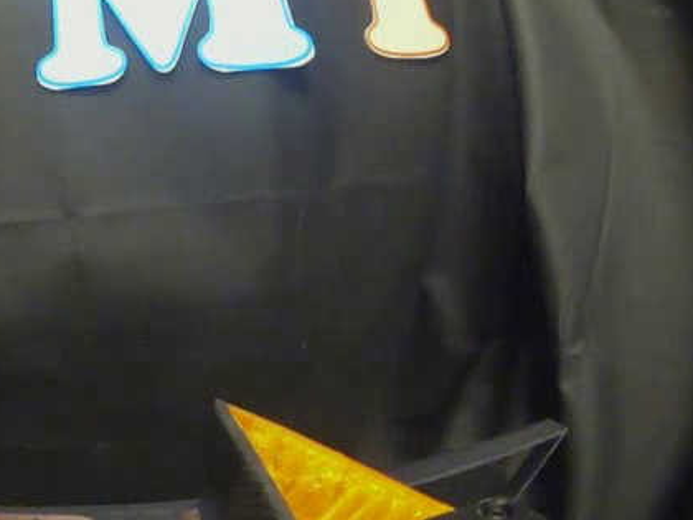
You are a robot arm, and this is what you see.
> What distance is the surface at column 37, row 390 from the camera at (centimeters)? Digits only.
67
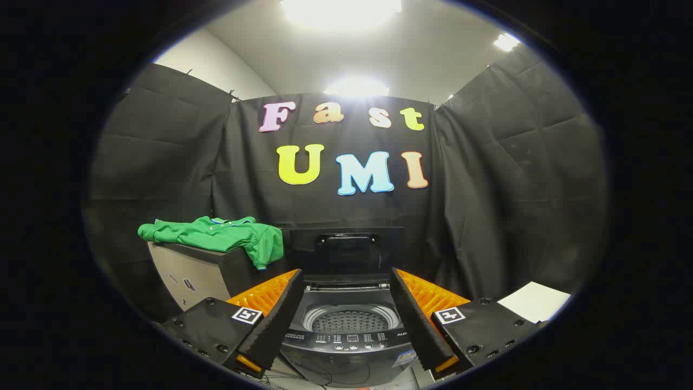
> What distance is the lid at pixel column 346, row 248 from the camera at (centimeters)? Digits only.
53
